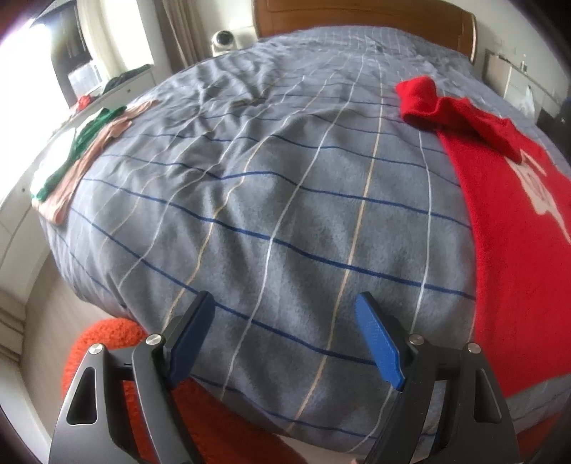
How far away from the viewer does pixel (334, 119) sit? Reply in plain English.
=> I'd say 20.6 cm.
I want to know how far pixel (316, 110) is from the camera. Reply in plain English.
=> That's 22.5 cm.
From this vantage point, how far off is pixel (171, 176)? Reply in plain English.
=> Roughly 18.3 cm.
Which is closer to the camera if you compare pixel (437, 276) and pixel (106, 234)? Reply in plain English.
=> Pixel (437, 276) is closer.
